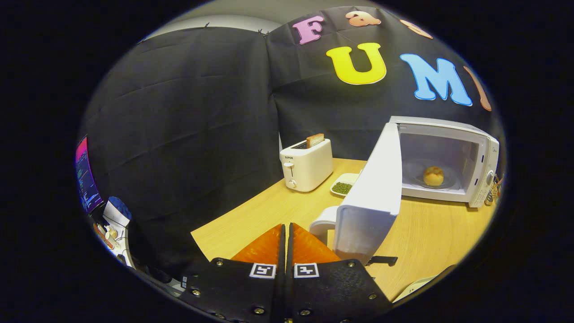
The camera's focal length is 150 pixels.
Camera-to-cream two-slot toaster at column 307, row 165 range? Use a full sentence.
In camera coordinates, the cream two-slot toaster at column 307, row 165 has a depth of 0.454 metres.
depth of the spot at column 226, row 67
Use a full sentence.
The distance from the camera to the spot at column 226, row 67 comes out to 0.572 metres.
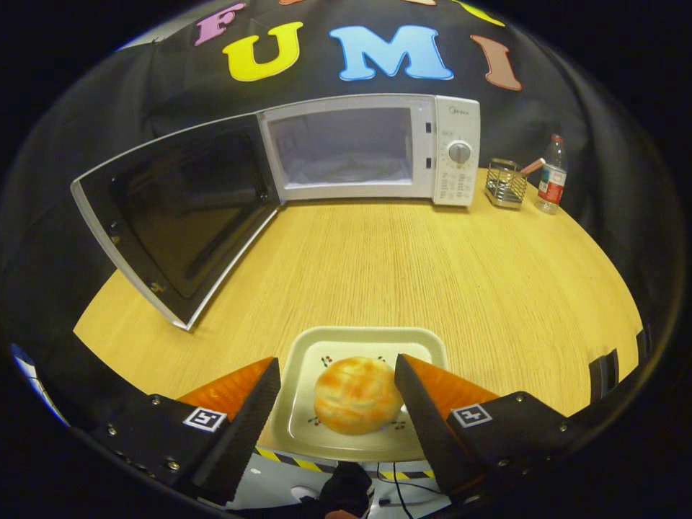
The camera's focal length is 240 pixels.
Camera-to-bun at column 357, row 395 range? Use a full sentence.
In camera coordinates, the bun at column 357, row 395 has a depth of 0.123 metres.
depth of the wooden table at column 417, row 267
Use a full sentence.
The distance from the camera to the wooden table at column 417, row 267 comes out to 0.296 metres.
